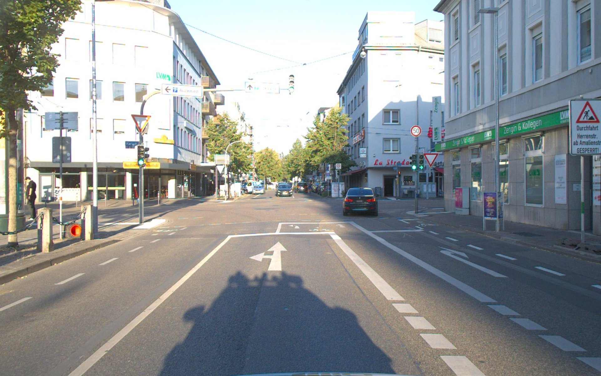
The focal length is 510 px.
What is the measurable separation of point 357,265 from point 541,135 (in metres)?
11.4

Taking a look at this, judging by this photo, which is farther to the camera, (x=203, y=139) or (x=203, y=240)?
(x=203, y=139)

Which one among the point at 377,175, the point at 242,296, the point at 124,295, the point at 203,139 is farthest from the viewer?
the point at 203,139

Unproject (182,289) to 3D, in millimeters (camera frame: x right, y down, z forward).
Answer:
(-1868, 1503, 7664)

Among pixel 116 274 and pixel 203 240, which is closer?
pixel 116 274

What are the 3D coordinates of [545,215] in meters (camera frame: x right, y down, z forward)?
(8.53, 1.04, 17.94)

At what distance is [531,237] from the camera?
46.9 ft

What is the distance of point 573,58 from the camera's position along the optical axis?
1623 cm

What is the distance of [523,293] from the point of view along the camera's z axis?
7.58 meters

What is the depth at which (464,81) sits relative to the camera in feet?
85.1

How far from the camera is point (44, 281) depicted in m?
9.09

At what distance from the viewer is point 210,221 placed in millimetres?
21164

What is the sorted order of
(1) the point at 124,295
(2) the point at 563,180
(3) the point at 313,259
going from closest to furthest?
(1) the point at 124,295
(3) the point at 313,259
(2) the point at 563,180

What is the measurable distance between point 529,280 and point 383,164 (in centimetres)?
4680

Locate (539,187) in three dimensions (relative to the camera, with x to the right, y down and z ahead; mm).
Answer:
(8710, 85, 18781)

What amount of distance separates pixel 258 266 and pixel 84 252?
590 cm

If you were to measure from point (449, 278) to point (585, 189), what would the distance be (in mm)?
10331

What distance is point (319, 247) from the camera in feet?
41.6

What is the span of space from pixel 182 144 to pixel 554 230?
135 ft

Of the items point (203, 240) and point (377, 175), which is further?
point (377, 175)

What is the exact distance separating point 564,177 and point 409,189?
40.4 meters

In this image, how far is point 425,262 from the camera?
10.4 meters

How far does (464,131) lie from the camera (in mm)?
26008
